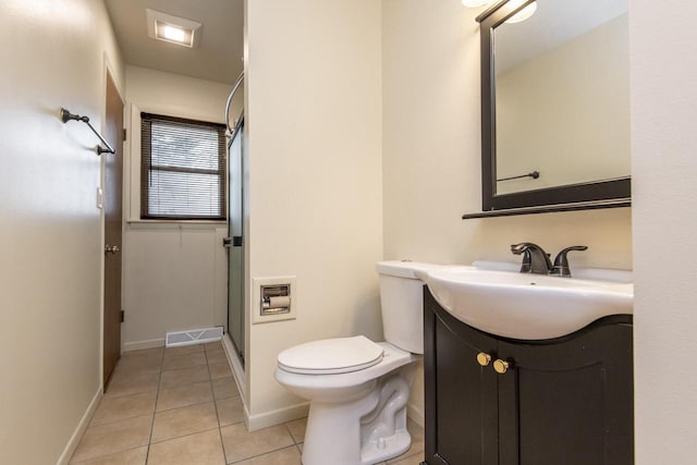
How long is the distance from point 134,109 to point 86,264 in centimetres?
165

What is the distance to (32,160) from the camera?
40.9 inches

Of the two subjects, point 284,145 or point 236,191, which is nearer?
point 284,145

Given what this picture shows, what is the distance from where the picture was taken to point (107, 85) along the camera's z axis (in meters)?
2.05

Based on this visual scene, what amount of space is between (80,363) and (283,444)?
40.7 inches

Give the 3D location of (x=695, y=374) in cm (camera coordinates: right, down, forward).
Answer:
(43, 17, 39)

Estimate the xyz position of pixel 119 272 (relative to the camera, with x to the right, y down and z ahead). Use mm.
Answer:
(-1743, 306, 2422)

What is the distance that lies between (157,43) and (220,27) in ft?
1.82

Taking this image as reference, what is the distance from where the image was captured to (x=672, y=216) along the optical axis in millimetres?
415

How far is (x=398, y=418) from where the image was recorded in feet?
4.76

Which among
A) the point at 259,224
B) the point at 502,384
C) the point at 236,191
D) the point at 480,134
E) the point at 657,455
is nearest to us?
the point at 657,455

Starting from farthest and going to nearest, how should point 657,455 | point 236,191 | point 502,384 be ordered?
point 236,191 → point 502,384 → point 657,455

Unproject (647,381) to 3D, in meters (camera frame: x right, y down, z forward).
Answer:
(0.41, 0.21, 0.44)

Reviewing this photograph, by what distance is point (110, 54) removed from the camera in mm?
2146

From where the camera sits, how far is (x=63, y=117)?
1276 mm

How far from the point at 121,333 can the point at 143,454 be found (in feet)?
5.04

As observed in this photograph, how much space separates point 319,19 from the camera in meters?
1.72

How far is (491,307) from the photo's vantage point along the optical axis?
76cm

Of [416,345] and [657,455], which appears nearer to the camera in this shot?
[657,455]

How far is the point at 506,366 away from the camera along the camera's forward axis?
82cm

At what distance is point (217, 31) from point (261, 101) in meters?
1.18

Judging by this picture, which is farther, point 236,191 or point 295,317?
point 236,191

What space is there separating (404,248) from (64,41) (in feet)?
5.81
